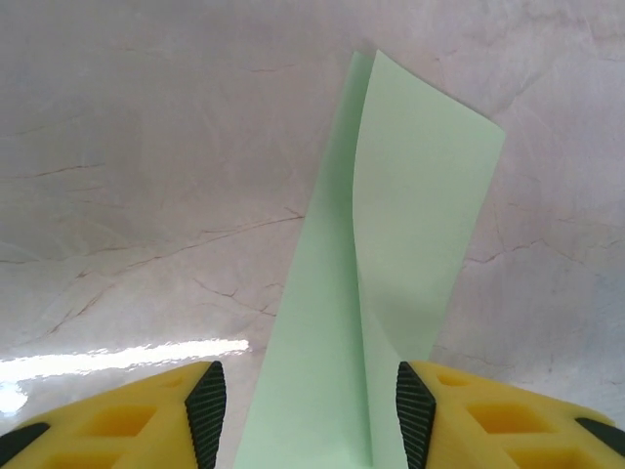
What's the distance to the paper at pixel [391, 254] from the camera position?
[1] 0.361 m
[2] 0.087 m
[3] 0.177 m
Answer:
3
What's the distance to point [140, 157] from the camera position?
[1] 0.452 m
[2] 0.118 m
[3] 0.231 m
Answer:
2
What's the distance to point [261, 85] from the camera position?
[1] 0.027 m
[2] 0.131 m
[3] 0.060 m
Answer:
2
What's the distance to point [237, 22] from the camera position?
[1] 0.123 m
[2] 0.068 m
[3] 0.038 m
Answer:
1
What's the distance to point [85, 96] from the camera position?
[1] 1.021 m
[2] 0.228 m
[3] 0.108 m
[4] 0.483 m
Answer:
3
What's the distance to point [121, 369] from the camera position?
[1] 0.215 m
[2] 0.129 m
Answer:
2
